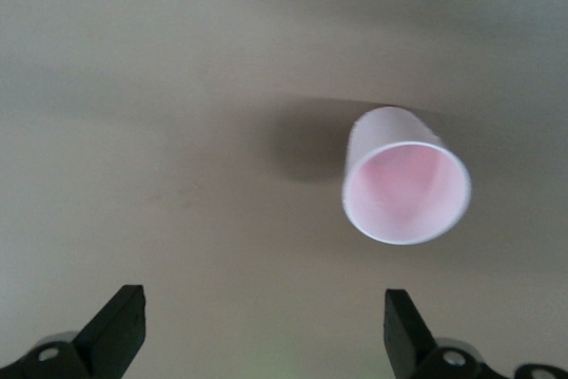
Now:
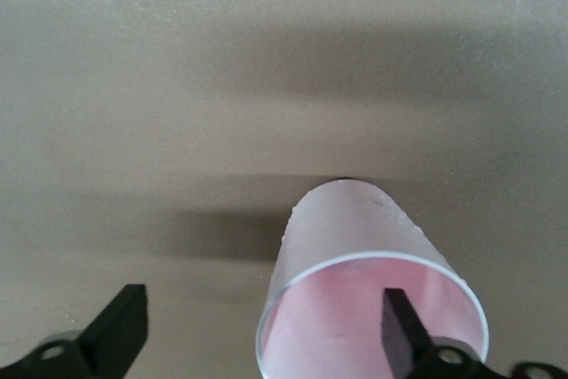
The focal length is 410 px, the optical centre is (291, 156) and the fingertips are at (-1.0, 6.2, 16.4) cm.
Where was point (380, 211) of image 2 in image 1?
[414, 125]
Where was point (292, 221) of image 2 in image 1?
[355, 129]
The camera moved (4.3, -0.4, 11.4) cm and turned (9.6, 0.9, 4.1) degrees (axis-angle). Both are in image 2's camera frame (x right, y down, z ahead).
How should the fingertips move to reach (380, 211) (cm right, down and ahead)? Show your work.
Same point in image 1: (414, 125)
Lens distortion: small
With the camera's turn undone = (414, 125) rotated by (-9.6, -0.9, -4.1) degrees = (407, 185)
Disparity in x = 407 - 380 = 27 px
Pixels from centre = 407 - 291 = 116 px
Depth = (focal length * move right - pixels from centre * move ahead) / disparity = (410 * 4.3 - 116 * 11.4) / 27 = (1763 - 1322.4) / 27 = 440.6 / 27 = 16.3 cm
Right of the camera = (x - centre x) * depth / focal length = (380 - 291) * 16.3 / 410 = 3.5 cm
Down from the camera = (y - centre y) * depth / focal length = (211 - 156) * 16.3 / 410 = 2.2 cm
Offset = (right, down, depth) - fingertips = (3.5, 2.2, 16.3) - (-1.0, 6.2, 16.4) = (4.5, -4.0, -0.1) cm
Would closing now pinch that exact spot? no
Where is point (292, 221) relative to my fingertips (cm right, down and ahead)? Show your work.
Same point in image 1: (355, 129)
Lens distortion: small
With the camera's turn undone = (355, 129) rotated by (-9.6, -0.9, -4.1) degrees = (349, 194)
Disparity in x = 349 - 292 = 57 px
Pixels from centre = 349 - 291 = 58 px
Depth = (focal length * move right - pixels from centre * move ahead) / disparity = (410 * 4.3 - 58 * 11.4) / 57 = (1763 - 661.2) / 57 = 1101.8 / 57 = 19.3 cm
Right of the camera = (x - centre x) * depth / focal length = (292 - 291) * 19.3 / 410 = 0.0 cm
Down from the camera = (y - centre y) * depth / focal length = (221 - 156) * 19.3 / 410 = 3.1 cm
Offset = (right, down, depth) - fingertips = (0.0, 3.1, 19.3) - (-1.0, 6.2, 16.4) = (1.0, -3.1, 2.9) cm
Would closing now pinch that exact spot? no
